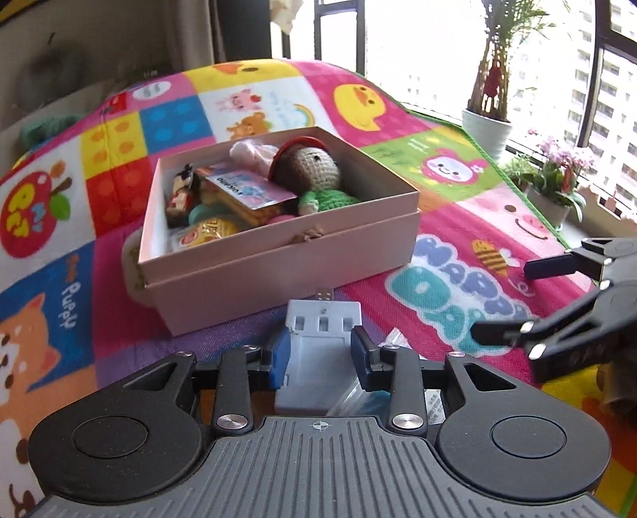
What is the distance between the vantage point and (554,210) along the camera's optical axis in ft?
3.755

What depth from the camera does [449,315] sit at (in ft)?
0.674

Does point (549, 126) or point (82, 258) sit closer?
point (82, 258)

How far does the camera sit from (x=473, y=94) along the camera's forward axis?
1.294 metres

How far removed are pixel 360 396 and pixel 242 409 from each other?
0.272ft

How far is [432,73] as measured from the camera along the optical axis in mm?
1867

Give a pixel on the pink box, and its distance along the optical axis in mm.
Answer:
[279,259], 187 mm

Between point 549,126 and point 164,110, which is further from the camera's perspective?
point 549,126

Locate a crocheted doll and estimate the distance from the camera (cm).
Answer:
(311, 167), 25.7 cm

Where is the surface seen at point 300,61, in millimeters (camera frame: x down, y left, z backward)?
(-419, 39, -516)

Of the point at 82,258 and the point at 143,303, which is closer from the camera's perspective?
the point at 143,303

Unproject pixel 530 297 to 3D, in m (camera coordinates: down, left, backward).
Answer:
(0.029, -0.185, -0.213)

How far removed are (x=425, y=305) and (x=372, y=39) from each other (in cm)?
276.6

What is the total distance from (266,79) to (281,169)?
307 millimetres

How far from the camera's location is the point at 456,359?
8.8 cm

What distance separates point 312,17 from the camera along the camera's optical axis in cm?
236.9

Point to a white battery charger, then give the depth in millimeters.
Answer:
(315, 339), 159 millimeters

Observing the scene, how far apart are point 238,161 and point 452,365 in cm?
27.8

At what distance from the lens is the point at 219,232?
8.74 inches

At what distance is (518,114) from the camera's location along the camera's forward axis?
1284 millimetres
